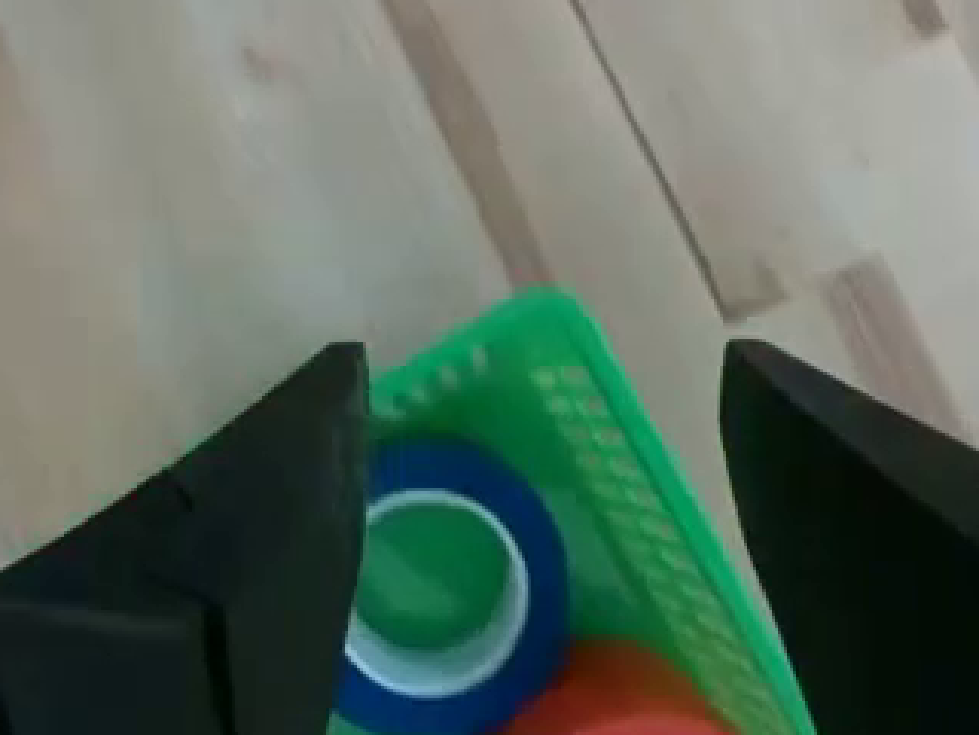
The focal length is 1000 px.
Question: Looking through the camera, which side of the red tape roll at (623,718) does the blue tape roll at (422,693) not sit on, left or right?
Answer: right

Question: If a sheet were pulled sideways across the picture so it covered the red tape roll at (623,718) before the blue tape roll at (422,693), which side would it come from, right or left?
Answer: right

